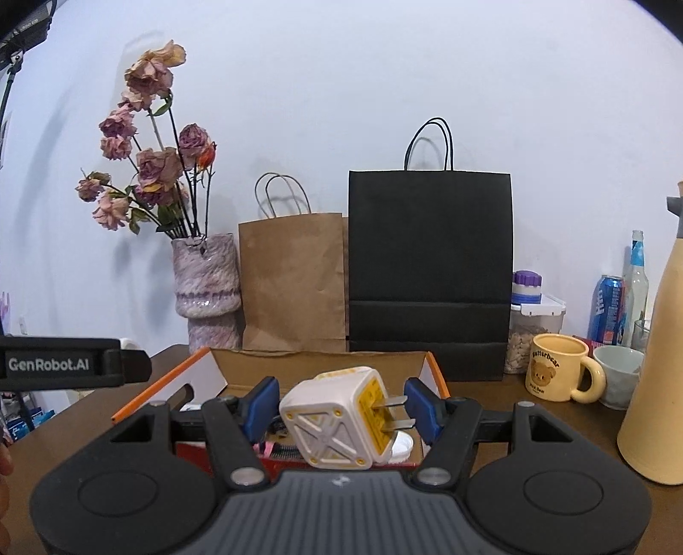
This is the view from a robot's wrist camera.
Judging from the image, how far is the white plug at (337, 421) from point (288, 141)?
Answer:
~22.5 inches
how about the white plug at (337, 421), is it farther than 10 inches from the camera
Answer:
no
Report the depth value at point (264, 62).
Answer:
~20.0 inches
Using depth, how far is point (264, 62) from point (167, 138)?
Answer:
~11.1 inches
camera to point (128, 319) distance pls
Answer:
~28.5 inches
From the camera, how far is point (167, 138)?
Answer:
~23.0 inches
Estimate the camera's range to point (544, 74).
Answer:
~16.2 inches
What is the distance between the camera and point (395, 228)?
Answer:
~17.6 inches
